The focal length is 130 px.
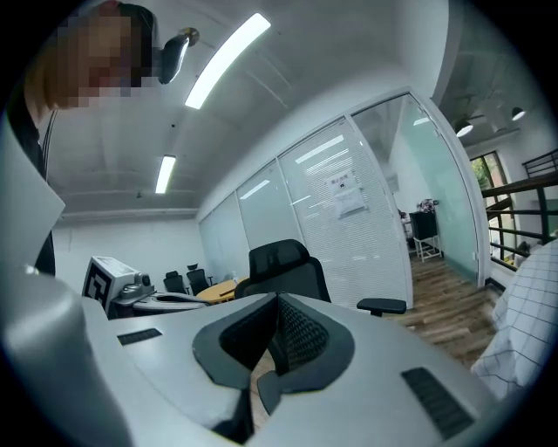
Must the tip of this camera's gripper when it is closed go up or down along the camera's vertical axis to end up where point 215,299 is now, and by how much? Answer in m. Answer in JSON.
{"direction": "down", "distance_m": 0.763}

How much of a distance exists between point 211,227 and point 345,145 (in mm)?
3347

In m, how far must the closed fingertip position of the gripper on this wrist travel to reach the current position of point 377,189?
1.480

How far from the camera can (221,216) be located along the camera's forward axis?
2856 mm

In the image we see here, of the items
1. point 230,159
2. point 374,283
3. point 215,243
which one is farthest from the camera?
point 215,243

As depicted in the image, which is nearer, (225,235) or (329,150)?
(329,150)

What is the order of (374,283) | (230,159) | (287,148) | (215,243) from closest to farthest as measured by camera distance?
1. (374,283)
2. (287,148)
3. (230,159)
4. (215,243)

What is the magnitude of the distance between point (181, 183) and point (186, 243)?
1.737 m

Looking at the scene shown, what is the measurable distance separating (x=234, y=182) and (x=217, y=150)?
1128 mm

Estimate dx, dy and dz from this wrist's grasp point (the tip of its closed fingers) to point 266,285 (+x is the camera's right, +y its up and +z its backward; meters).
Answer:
(-0.061, -0.256, -0.525)

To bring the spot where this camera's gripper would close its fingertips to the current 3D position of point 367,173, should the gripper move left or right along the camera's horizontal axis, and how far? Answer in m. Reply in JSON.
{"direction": "right", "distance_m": 0.921}

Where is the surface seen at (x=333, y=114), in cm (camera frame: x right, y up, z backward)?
(68.1, 139.7, -129.8)

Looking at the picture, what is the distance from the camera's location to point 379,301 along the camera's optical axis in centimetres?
47.7

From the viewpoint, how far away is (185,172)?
2.864m

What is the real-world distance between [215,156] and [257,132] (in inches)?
57.06

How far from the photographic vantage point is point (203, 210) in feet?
11.222

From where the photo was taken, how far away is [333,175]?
138.5 centimetres

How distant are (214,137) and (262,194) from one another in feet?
5.956

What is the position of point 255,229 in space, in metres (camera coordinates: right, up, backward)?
(-0.422, -0.069, -2.223)

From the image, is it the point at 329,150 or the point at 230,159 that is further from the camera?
the point at 230,159

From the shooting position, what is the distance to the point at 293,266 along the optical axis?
2.365 ft

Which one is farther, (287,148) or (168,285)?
(168,285)

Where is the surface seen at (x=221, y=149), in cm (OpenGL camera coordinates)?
(-137.8, 180.1, -273.0)

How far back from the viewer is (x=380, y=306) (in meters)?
0.445

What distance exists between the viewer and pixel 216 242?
10.189ft

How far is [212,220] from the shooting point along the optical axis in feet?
10.354

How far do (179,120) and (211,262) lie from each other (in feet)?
11.282
